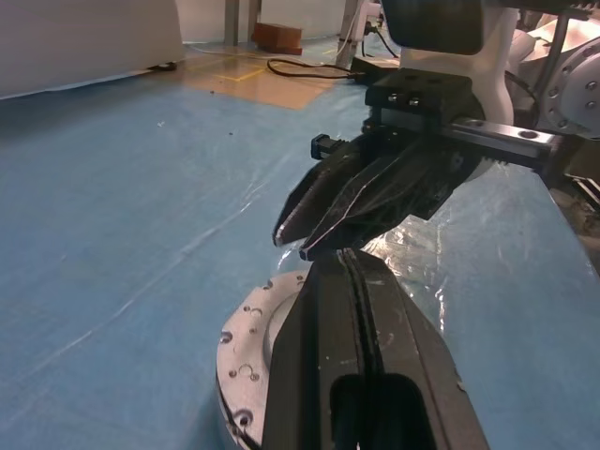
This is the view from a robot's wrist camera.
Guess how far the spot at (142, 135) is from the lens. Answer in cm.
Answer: 43.2
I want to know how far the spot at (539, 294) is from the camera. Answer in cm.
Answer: 27.0
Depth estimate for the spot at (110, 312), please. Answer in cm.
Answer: 20.5
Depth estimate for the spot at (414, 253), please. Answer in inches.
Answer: 11.4
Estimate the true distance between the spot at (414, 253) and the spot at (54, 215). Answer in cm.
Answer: 28.2
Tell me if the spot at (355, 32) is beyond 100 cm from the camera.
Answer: No.
